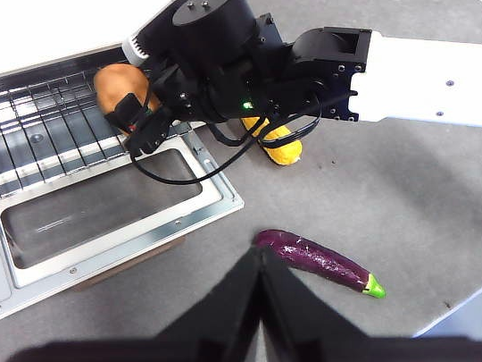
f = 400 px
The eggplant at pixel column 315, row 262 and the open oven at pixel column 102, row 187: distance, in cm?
~29.9 cm
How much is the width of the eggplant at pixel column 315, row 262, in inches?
~1.4 in
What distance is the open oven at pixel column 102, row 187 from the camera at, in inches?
~21.5 in
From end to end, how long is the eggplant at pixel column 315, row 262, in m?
~0.170 m
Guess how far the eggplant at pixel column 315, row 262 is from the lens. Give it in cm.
~48.9 cm
